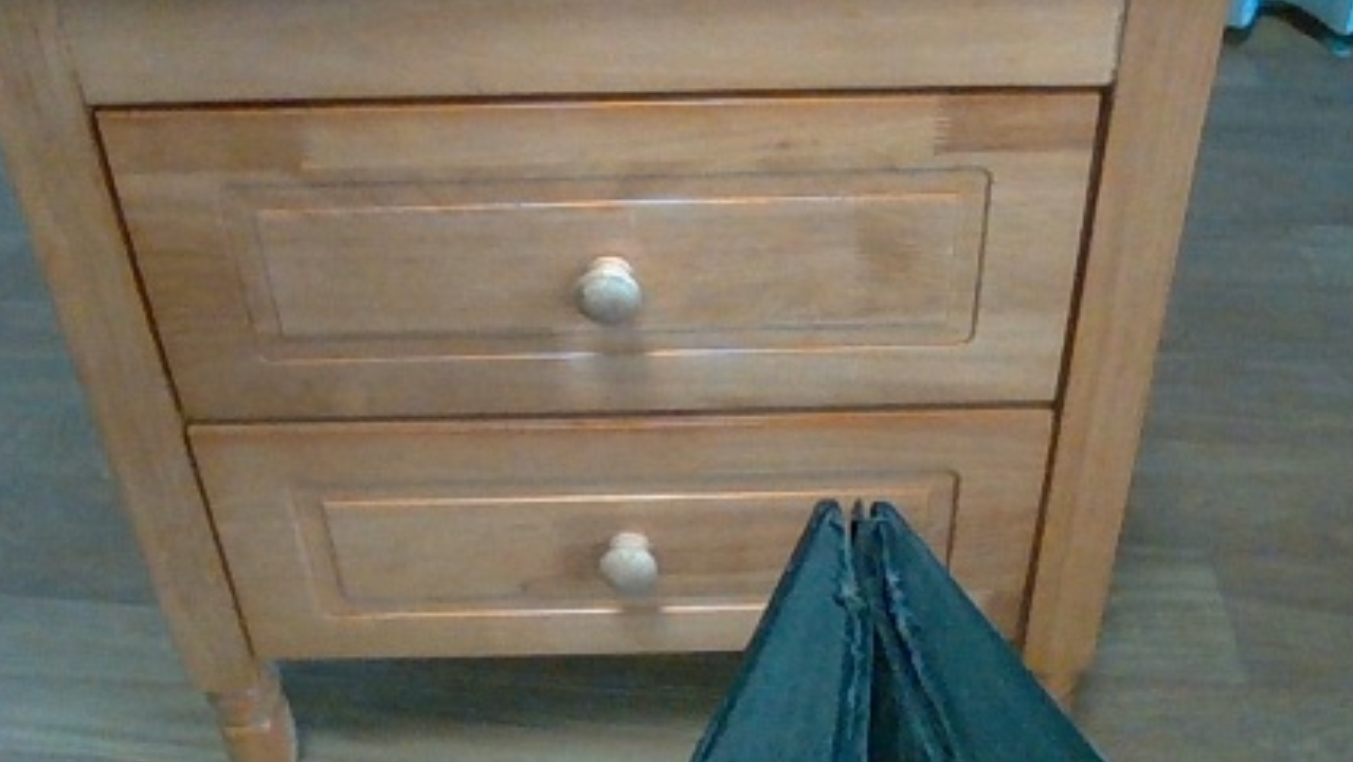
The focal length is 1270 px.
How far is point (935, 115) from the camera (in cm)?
45.4
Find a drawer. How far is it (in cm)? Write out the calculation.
Position in the image: (376, 534)
Edges: (222, 543), (1032, 527)
Size in the image = sqrt((1032 - 222)^2 + (543 - 527)^2) = 810 px
Physical size: about 36.1 cm
Depth = focal length * physical size / size in the image = 1270 * 36.1 / 810 = 56.6 cm
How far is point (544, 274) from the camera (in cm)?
48.8
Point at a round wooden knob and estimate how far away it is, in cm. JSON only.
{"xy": [630, 563], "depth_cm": 55.2}
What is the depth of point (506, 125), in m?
0.453
